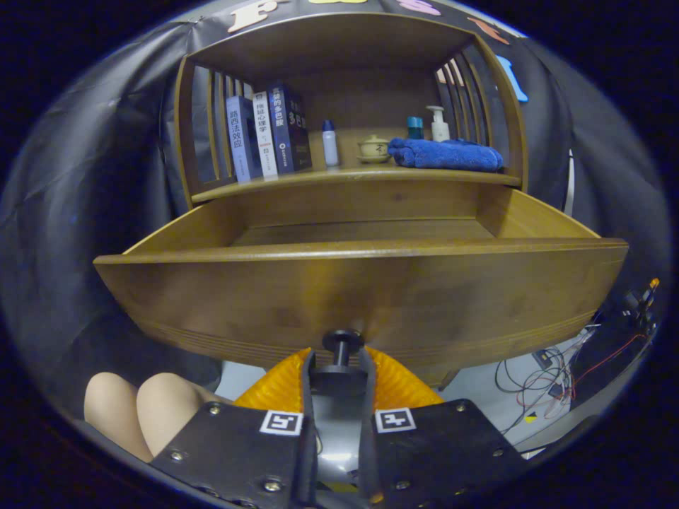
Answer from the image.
Input: Estimate depth: the cabinet @ 362,212. Answer in centimeters. Tell me briefly.
Output: The range from the camera to the cabinet @ 362,212 is 43.1cm.
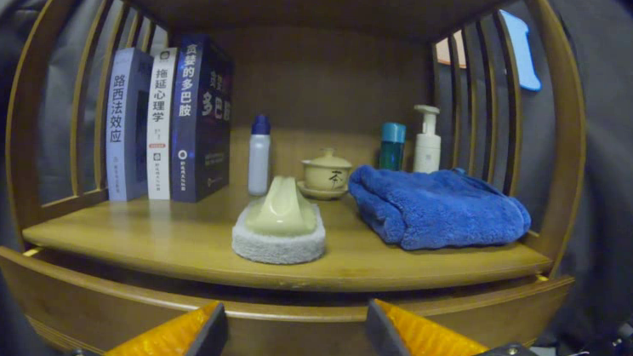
Input: Estimate depth: the teal bottle @ 391,145. Answer in centimeters. Tell me briefly.
Output: The range from the camera to the teal bottle @ 391,145 is 43.8cm.
